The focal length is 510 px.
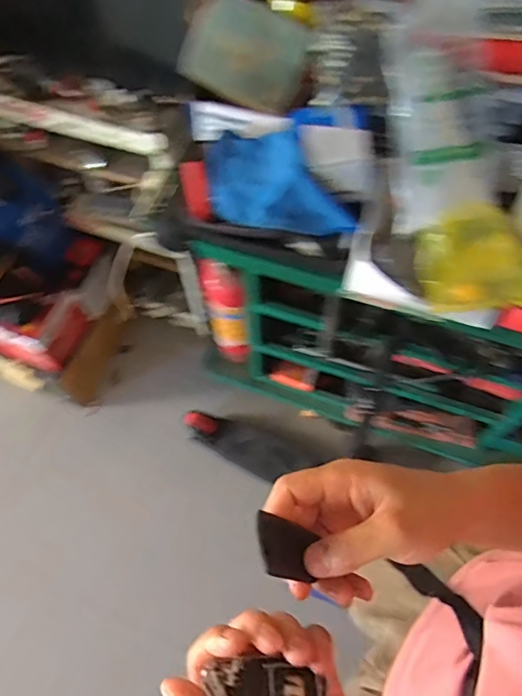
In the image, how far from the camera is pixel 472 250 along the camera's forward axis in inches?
30.98

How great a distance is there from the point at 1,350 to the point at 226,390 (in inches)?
26.02

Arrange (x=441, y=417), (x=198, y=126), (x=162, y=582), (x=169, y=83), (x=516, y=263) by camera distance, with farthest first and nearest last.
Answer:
(x=162, y=582) → (x=441, y=417) → (x=169, y=83) → (x=198, y=126) → (x=516, y=263)

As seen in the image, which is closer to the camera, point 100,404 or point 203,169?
point 203,169

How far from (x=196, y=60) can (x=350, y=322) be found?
583 mm

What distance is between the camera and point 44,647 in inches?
53.33

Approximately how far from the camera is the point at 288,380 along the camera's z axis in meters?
1.45

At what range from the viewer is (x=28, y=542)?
140.3 centimetres

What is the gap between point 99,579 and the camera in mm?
1411

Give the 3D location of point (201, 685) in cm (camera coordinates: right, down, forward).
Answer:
(-3.4, 19.2, 29.7)

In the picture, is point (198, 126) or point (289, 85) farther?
point (198, 126)

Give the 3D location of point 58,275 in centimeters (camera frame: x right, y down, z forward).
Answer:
(-53.2, -19.2, 132.1)

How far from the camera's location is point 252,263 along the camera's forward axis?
0.92 metres

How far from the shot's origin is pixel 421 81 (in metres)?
0.73

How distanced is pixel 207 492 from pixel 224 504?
0.06 metres

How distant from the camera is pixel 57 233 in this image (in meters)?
1.32

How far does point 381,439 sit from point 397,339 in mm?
500

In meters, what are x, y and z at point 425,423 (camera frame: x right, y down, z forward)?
(0.424, 0.192, 1.343)

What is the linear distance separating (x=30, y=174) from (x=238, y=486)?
41.47 inches

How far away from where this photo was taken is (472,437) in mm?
1323

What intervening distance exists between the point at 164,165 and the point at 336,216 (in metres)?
0.39

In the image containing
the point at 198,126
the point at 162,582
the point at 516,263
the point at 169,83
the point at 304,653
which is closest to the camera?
the point at 304,653

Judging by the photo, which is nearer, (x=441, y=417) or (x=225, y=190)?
(x=225, y=190)
